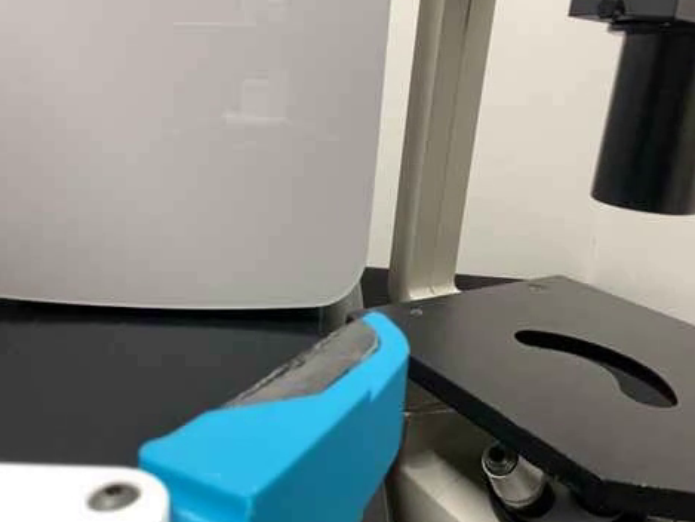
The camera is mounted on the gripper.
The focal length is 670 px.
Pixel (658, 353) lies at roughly 29.7 centimetres from the camera.
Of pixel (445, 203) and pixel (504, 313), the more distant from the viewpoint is pixel (445, 203).
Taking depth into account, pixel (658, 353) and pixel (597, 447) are 9.8 centimetres apart.
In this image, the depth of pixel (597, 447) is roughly 21.9 centimetres.
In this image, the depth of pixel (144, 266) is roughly 39.7 centimetres.
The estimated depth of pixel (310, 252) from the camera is 39.8 centimetres.
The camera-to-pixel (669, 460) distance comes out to 21.5 centimetres.
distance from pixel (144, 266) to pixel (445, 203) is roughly 19.2 centimetres
